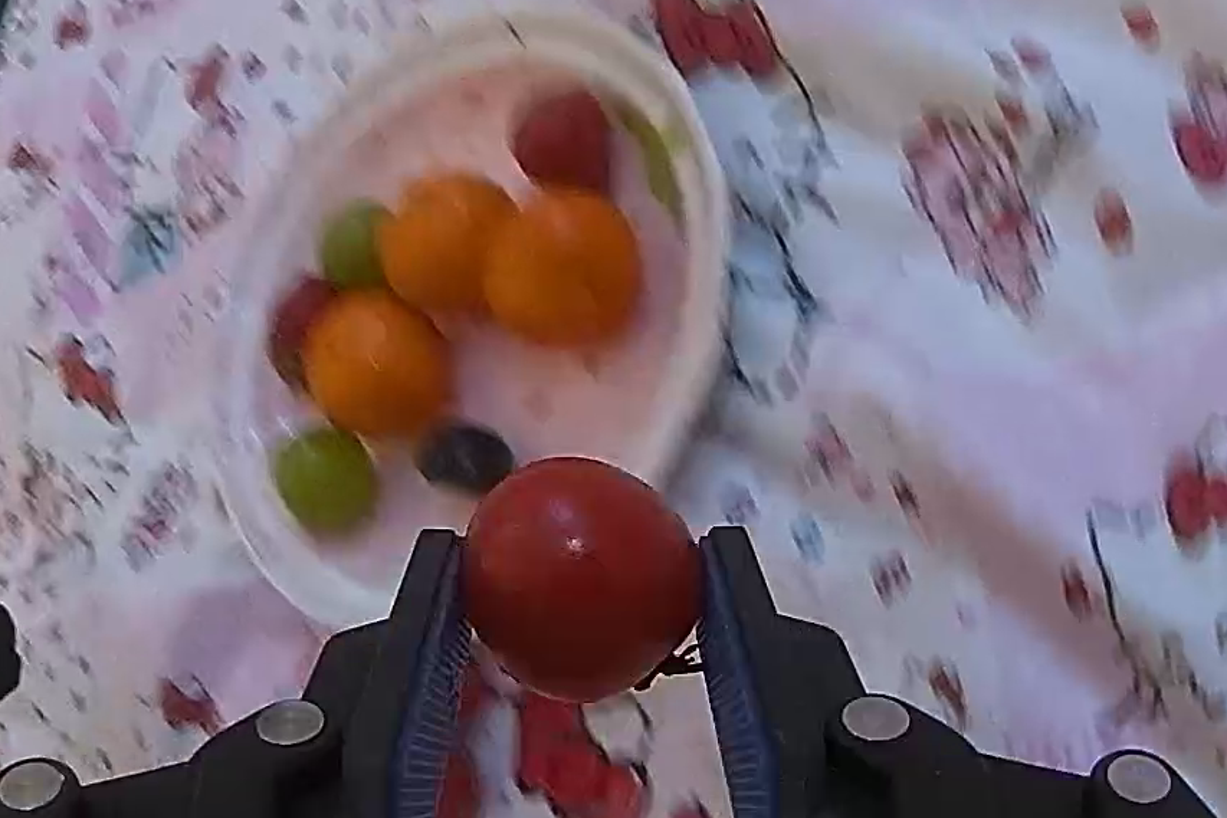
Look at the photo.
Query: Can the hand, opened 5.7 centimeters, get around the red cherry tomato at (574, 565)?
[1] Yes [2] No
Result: [1]
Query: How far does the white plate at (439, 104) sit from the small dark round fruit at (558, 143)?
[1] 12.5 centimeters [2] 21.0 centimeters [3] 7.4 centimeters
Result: [3]
